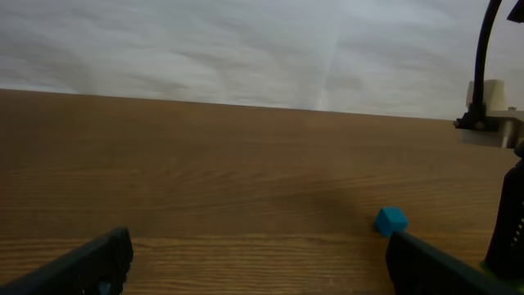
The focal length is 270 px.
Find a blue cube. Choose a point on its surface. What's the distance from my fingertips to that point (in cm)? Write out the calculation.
Where the fingertips would meet: at (256, 246), depth ≈ 9.6 cm
Blue cube: at (391, 221), depth ≈ 33.4 cm
Ahead = object depth - fingertip depth = 33.4 - 9.6 = 23.8 cm
Right of the fingertips ≈ 17.2 cm
Down from the fingertips ≈ 5.7 cm
Distance = sqrt(ahead^2 + right^2 + down^2) = sqrt(23.8^2 + 17.2^2 + 5.7^2) = 29.9 cm
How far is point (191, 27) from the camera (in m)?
0.535
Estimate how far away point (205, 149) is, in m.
0.461
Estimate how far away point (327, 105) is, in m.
0.670
